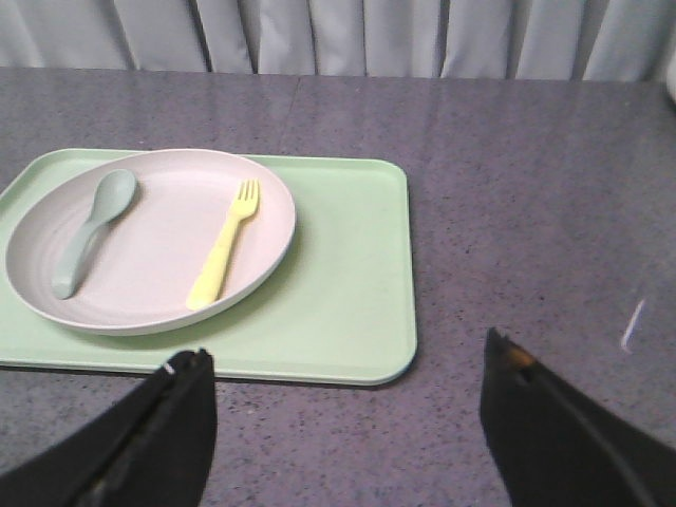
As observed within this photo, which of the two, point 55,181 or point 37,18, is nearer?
point 55,181

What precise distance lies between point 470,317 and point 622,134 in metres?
0.34

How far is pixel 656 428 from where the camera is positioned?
1.032ft

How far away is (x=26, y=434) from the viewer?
0.32 metres

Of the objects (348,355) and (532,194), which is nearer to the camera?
(348,355)

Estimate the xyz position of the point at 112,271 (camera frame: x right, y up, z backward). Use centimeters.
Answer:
(-17.8, -2.5, -42.0)

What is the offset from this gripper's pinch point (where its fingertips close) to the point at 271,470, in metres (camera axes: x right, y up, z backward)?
(-0.039, -0.099, -0.183)

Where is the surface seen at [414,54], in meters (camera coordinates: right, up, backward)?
(0.105, 0.246, -0.688)

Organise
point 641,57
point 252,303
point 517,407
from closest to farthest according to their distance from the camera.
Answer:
point 517,407
point 252,303
point 641,57

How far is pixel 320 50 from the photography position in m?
0.70

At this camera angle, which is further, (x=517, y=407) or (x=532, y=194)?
(x=532, y=194)

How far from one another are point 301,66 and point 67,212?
0.38 metres

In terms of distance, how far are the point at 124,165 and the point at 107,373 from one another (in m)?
0.23

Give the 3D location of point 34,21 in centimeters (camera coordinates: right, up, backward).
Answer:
(-40.1, 29.3, -70.1)

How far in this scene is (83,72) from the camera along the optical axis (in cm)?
72.4

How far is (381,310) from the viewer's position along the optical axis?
15.16 inches

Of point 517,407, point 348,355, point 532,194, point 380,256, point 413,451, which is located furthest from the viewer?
point 532,194

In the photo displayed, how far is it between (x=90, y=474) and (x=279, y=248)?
35.2 cm

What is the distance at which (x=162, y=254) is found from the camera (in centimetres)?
43.6

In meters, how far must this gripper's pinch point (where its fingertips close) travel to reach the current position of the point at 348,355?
0.24

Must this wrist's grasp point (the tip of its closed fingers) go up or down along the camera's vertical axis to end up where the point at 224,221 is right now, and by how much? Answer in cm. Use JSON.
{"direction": "up", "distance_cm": 5.0}

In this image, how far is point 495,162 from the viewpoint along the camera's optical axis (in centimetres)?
54.1

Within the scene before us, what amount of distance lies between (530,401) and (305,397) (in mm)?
260

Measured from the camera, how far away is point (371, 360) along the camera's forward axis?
35.2 cm

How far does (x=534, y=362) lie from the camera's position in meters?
0.10

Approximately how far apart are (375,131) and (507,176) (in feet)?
0.52

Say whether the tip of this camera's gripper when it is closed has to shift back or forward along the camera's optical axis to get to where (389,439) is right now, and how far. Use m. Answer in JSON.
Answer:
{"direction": "forward", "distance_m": 0.195}
